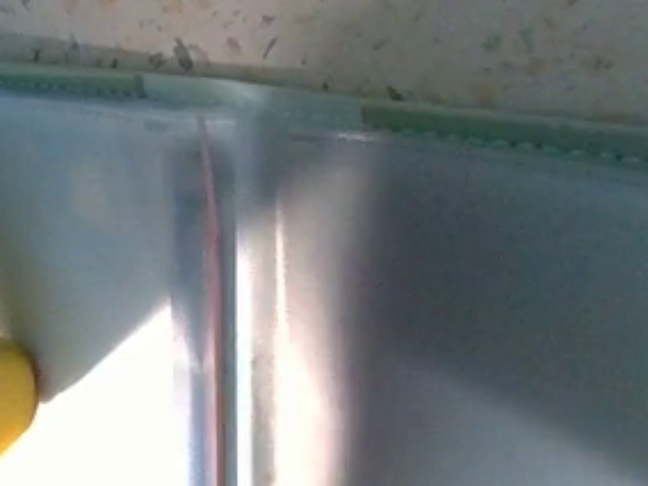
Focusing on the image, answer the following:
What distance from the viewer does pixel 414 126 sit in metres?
0.120

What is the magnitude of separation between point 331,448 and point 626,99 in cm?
6.8

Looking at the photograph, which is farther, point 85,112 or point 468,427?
point 85,112

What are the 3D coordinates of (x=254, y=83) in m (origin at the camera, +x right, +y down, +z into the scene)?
(-0.011, -0.024, 0.134)

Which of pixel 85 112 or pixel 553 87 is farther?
pixel 85 112

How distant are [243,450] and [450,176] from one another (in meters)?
0.062

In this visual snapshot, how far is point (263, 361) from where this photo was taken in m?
0.144

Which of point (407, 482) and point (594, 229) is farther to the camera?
point (407, 482)

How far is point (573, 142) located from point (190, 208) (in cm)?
6.3

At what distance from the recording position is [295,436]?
14.3 cm

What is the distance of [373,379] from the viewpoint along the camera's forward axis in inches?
5.21

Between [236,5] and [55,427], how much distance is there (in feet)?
0.328

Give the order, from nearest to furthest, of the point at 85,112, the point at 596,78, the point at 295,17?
the point at 596,78 < the point at 295,17 < the point at 85,112

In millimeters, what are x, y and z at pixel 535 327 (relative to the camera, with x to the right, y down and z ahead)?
(26, 11, 117)

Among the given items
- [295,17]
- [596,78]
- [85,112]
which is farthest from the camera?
[85,112]

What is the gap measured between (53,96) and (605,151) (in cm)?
9.8

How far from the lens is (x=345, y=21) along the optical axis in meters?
0.122

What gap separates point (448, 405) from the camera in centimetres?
12.6

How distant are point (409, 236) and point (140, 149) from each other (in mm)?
52

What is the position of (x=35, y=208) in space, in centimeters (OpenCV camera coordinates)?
(-5.6, -0.7, 17.0)

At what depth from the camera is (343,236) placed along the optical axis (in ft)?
0.427

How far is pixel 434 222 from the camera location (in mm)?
121

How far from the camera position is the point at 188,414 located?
0.515 feet
